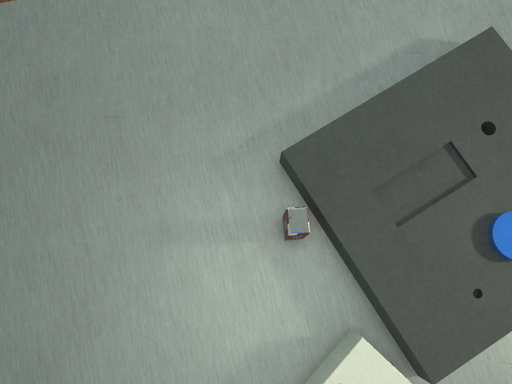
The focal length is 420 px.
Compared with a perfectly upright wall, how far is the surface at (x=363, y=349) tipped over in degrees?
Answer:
90
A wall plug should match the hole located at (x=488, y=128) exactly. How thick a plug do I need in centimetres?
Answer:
1.2
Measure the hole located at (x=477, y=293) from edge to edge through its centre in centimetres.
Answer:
0.7
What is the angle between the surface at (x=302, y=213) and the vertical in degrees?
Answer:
90
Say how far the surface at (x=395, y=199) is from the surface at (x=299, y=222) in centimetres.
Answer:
8.8
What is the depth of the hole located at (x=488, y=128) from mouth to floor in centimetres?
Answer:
1.6
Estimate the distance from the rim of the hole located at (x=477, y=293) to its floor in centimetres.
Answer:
0.7
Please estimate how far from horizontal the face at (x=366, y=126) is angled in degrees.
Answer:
0
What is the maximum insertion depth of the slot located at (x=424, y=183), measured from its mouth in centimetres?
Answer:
0.4
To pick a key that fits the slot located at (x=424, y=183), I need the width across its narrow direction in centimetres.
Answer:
3.5
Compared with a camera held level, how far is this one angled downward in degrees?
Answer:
79
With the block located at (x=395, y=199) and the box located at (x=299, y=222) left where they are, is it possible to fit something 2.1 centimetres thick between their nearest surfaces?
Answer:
no
